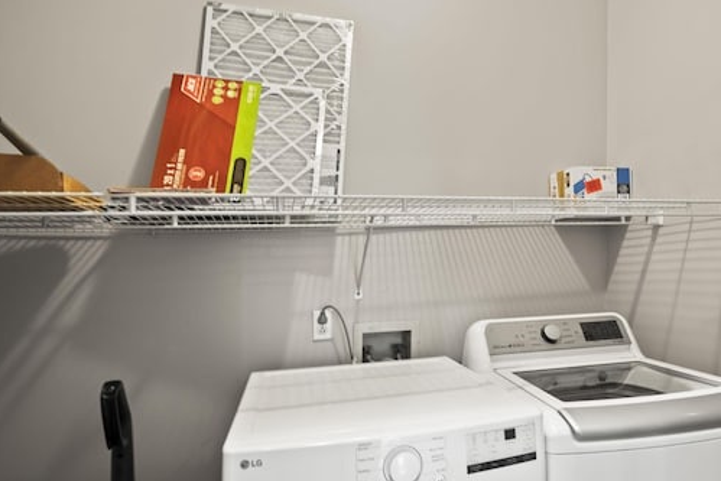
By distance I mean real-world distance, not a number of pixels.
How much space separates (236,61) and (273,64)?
4.5 inches

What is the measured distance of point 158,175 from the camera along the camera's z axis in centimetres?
122

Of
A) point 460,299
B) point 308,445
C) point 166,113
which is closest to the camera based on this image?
point 308,445

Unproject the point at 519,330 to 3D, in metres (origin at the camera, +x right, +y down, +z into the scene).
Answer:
(0.55, 0.31, 1.38)

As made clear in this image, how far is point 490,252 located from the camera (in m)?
1.55

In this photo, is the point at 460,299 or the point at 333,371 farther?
the point at 460,299

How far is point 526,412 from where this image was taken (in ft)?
2.86

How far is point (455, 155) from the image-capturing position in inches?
61.2

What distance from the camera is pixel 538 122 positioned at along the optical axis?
64.1 inches

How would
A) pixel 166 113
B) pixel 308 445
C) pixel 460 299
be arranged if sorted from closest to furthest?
pixel 308 445, pixel 166 113, pixel 460 299

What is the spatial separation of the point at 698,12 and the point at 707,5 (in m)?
0.03

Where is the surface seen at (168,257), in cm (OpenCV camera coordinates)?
(-59, 6, 136)

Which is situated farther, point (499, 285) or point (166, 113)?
point (499, 285)

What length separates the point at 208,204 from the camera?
107 centimetres

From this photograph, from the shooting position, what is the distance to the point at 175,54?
4.53 ft

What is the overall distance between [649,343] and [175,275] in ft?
5.54

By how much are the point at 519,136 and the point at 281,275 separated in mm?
1048

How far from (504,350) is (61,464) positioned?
138 centimetres

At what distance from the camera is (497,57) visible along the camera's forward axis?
5.26ft

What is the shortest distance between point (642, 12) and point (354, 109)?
1.16m

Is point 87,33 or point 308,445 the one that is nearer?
point 308,445

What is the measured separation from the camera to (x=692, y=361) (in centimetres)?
128

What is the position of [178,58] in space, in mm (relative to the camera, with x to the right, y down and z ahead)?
(-557, -561, 1381)
